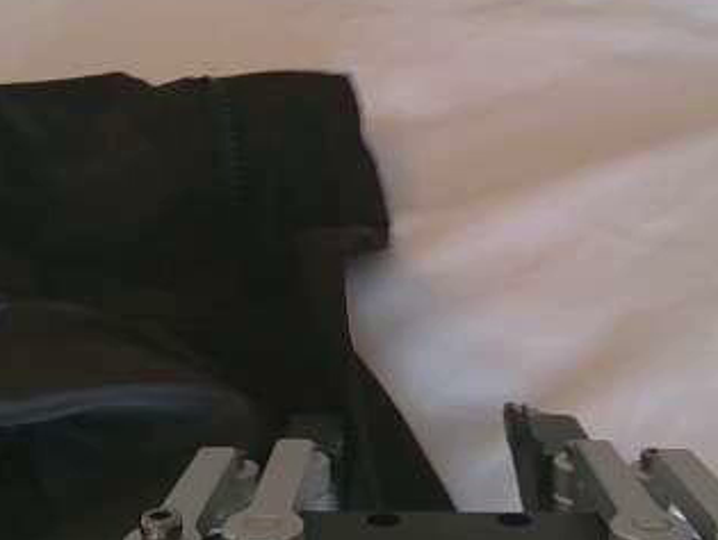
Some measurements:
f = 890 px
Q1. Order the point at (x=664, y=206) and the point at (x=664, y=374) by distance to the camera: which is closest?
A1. the point at (x=664, y=374)

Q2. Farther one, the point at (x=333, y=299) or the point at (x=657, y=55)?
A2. the point at (x=657, y=55)

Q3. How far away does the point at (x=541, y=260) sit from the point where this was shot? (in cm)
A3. 30.5 cm

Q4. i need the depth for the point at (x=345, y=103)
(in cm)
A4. 34.0 cm

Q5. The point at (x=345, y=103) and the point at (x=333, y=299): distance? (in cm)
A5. 9.7 cm

